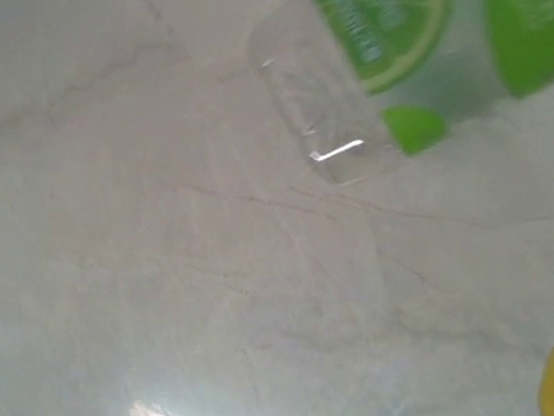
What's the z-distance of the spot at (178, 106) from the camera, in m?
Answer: 0.228 metres
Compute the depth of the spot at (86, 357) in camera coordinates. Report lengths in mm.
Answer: 255 millimetres
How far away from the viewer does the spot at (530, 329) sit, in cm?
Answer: 19.7 centimetres
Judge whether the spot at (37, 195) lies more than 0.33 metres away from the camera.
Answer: No
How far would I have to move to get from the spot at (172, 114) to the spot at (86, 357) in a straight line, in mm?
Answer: 115 millimetres
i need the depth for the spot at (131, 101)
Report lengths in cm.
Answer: 23.5 centimetres
